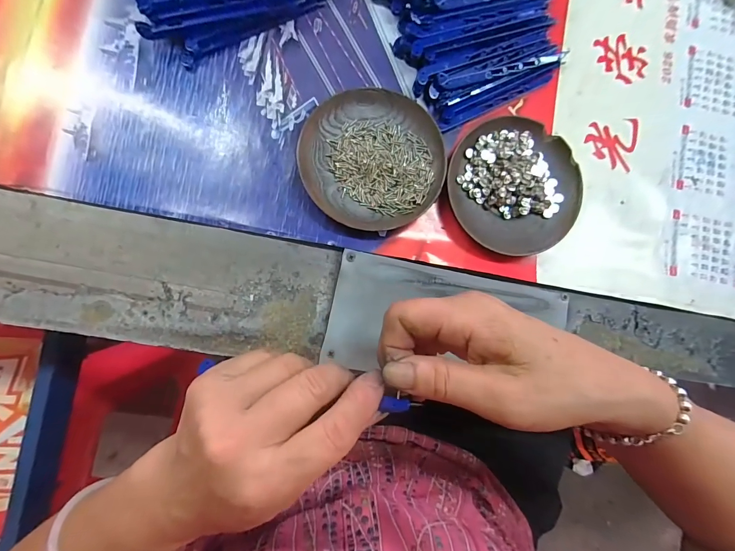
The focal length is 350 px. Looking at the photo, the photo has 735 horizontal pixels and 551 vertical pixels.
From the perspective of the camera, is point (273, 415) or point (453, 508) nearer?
point (273, 415)

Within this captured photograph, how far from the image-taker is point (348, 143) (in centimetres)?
28.7

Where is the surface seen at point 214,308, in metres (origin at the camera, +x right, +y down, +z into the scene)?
(-0.121, 0.026, 0.276)

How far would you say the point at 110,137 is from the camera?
0.906ft

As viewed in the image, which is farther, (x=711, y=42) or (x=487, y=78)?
(x=711, y=42)

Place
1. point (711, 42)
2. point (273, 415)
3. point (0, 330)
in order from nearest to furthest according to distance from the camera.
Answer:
point (273, 415) < point (711, 42) < point (0, 330)

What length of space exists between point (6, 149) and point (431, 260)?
0.339 m

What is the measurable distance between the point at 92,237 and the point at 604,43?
47.4 cm

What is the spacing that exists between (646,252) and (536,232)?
114 millimetres

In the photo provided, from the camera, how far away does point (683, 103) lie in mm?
331

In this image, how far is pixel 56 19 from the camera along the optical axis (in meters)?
0.278

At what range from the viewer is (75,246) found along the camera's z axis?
0.885 feet

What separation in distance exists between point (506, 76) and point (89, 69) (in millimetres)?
344

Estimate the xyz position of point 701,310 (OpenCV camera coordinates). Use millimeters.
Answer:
(300, 32, 316)

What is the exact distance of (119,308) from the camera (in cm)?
26.9

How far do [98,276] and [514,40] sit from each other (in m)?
0.391

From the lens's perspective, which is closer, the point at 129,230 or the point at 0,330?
the point at 129,230

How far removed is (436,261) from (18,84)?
355 mm

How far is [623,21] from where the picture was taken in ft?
1.077

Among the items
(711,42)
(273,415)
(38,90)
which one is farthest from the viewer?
(711,42)

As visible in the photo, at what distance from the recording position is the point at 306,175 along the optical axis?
0.274 m

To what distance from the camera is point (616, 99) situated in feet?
1.056

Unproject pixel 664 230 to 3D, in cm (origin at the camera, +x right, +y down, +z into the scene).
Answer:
(27.2, -4.2, 32.1)
